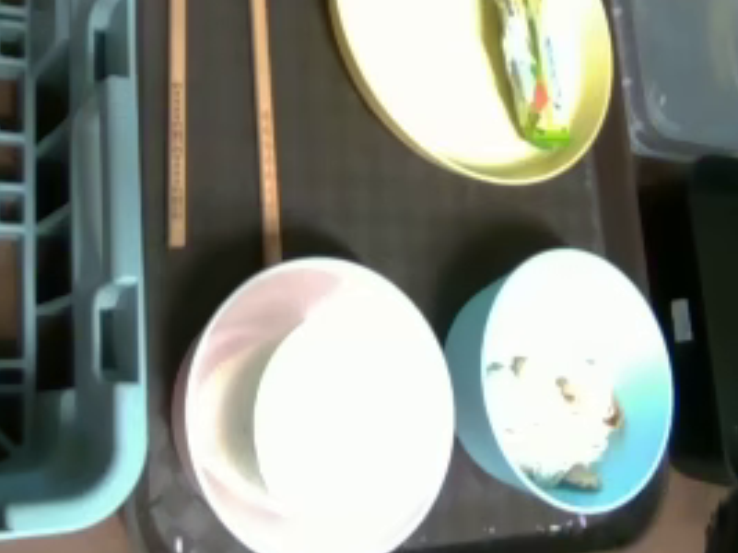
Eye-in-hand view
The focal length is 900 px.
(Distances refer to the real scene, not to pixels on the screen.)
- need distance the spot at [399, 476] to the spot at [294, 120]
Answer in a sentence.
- The distance of the spot at [399, 476] from the spot at [294, 120] is about 6.6 inches.
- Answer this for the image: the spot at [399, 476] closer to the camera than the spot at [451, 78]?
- Yes
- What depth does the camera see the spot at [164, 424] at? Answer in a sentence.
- The camera sees the spot at [164, 424] at a depth of 14.3 inches.
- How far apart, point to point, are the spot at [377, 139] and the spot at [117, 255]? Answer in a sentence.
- The spot at [377, 139] and the spot at [117, 255] are 8.2 inches apart.
